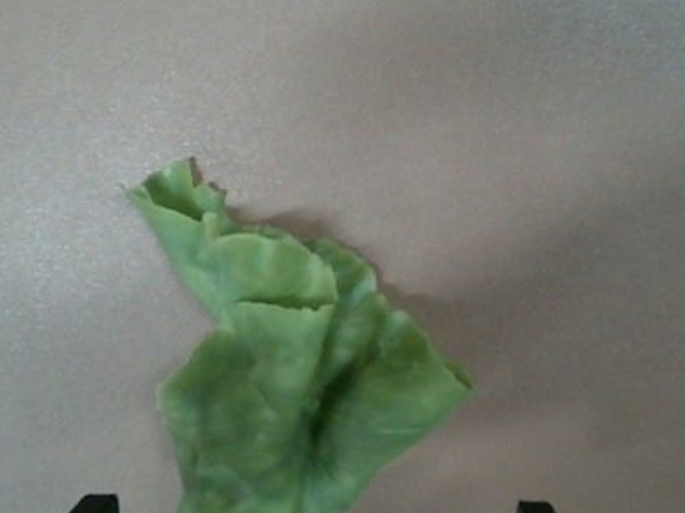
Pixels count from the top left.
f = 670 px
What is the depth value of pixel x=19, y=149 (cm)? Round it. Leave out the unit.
18
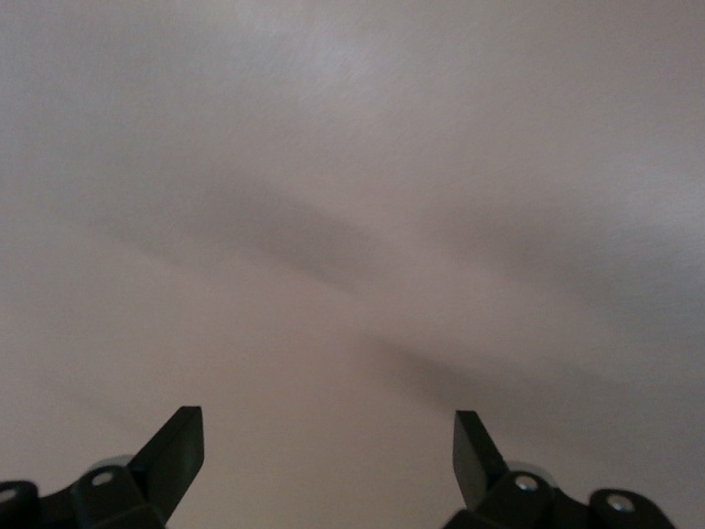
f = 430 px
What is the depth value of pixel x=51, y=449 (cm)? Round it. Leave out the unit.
37
